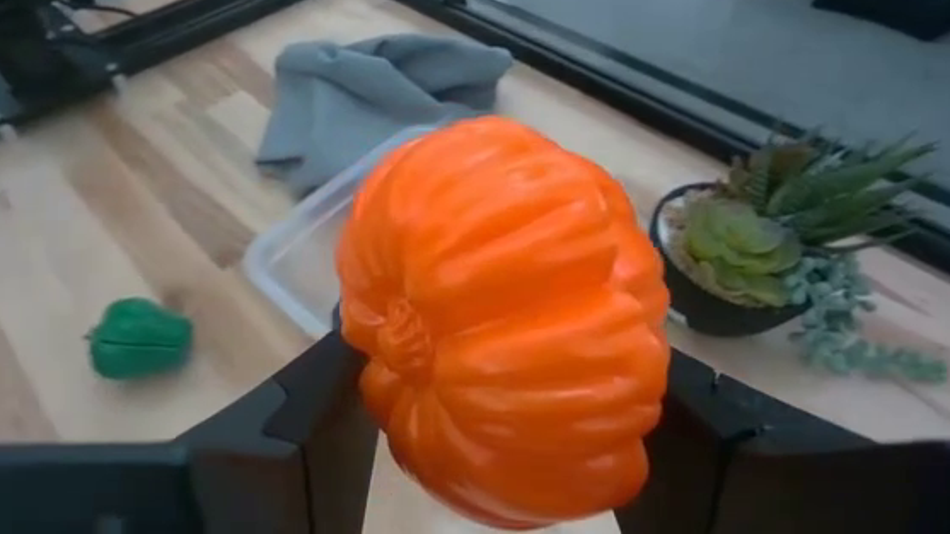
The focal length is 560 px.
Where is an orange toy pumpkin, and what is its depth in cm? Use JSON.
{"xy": [498, 261], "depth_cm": 6.8}
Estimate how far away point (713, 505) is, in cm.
6.0
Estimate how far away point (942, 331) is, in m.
0.355
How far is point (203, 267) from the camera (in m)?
0.401
